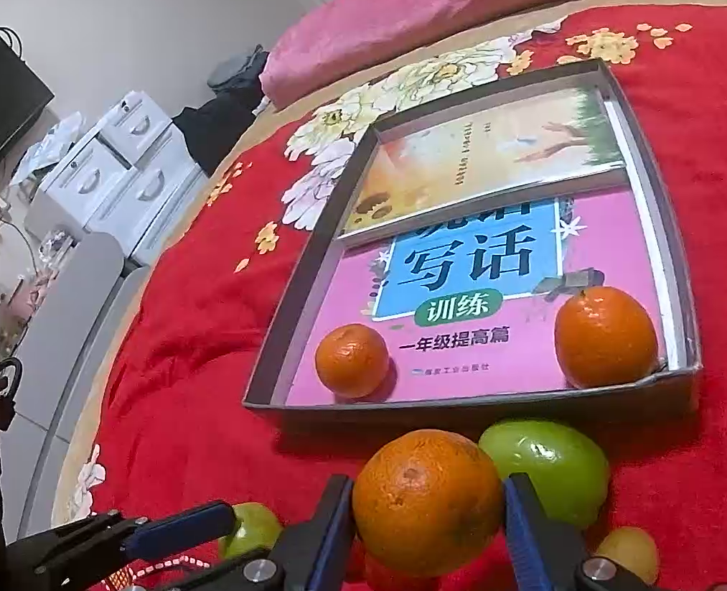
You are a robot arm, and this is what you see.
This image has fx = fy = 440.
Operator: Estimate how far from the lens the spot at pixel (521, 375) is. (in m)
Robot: 0.186m
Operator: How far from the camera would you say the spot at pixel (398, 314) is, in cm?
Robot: 25.7cm
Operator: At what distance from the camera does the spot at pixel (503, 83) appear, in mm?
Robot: 342mm
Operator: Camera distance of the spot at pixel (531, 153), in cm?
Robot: 27.7cm
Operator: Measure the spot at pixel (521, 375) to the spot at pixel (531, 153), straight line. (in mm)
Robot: 168mm
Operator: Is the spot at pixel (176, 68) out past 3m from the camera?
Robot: no
